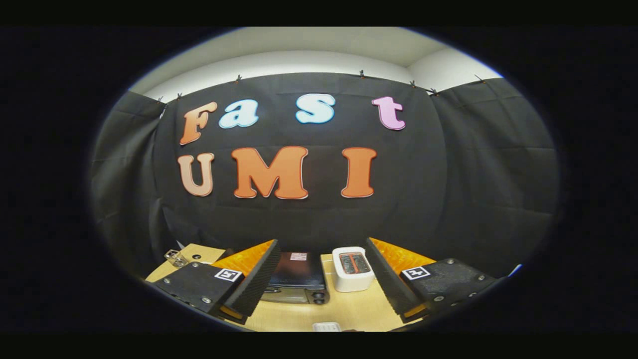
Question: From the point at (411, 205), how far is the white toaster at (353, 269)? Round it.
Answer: 56cm

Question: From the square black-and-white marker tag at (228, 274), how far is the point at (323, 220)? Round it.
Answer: 69cm

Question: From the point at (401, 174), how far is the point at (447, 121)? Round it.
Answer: 56cm

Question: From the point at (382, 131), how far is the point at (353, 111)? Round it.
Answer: 18cm

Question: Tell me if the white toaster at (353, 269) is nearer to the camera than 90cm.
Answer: yes

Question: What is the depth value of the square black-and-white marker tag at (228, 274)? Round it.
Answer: 7cm

